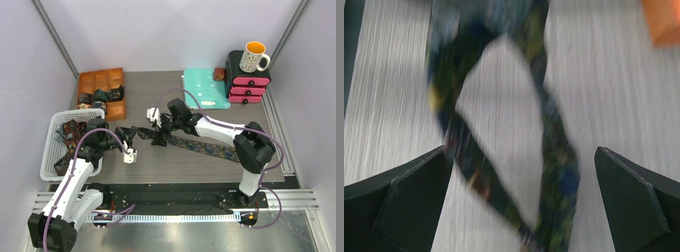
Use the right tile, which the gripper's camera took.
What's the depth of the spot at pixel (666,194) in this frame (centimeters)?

7.6 centimeters

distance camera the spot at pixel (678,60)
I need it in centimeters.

27.8 centimeters

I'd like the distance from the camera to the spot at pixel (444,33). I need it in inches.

3.5 inches

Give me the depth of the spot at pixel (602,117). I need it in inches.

10.5 inches

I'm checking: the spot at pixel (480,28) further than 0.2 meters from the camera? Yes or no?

No

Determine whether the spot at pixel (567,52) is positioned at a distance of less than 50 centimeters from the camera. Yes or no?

Yes

